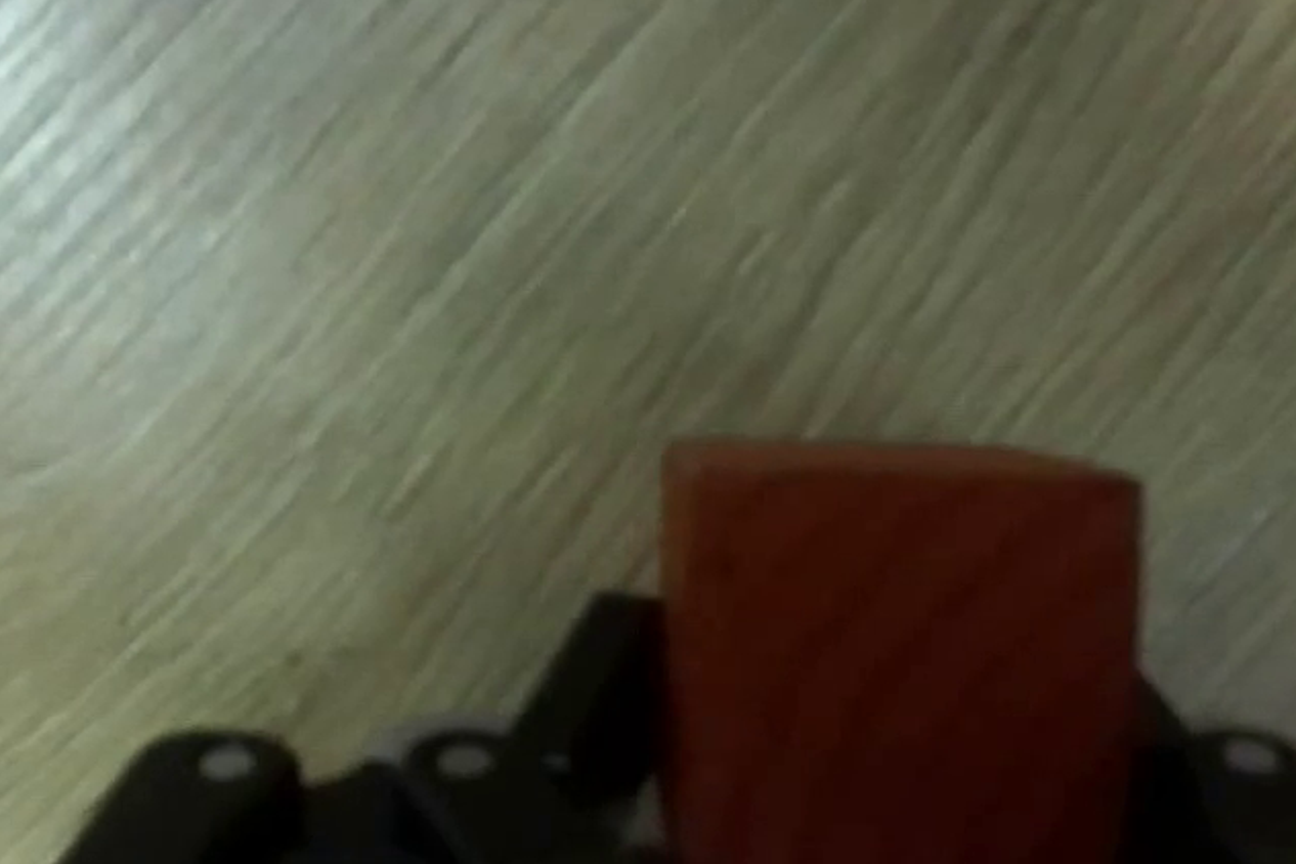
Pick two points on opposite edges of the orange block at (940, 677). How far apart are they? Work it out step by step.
Actual size ≈ 4.1 cm
Edges: (664, 669), (1139, 683)
Size in pixels = √((1139 − 664)² + (683 − 669)²) = 475 px
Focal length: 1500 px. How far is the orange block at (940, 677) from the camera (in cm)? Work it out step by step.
Distance from the camera = focal length × actual size ÷ size in pixels = 1500 × 4.1 ÷ 475 = 12.9 cm
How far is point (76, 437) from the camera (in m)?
0.155
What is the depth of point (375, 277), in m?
0.158
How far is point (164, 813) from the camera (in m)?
0.113
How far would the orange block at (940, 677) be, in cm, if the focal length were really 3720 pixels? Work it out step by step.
Distance from the camera = focal length × actual size ÷ size in pixels = 3720 × 4.1 ÷ 475 = 32.1 cm
